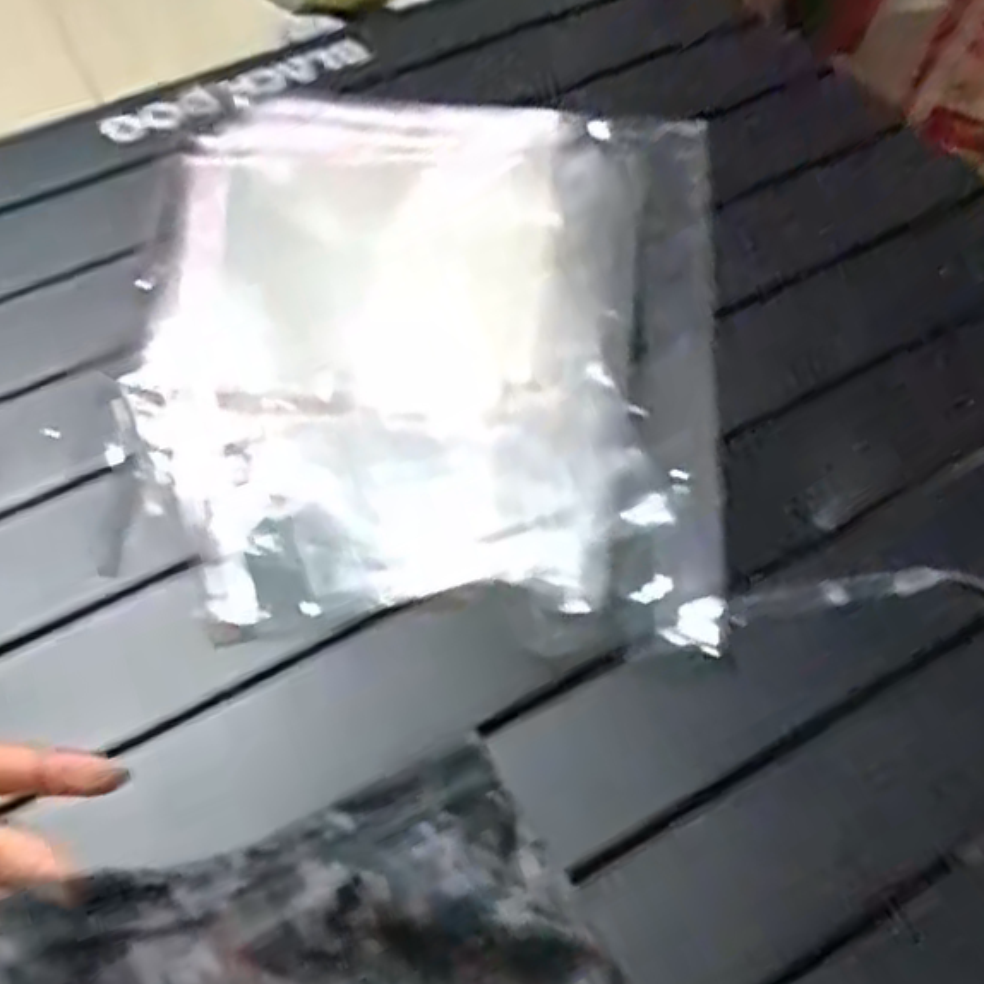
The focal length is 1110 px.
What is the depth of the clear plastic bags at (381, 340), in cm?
48.2
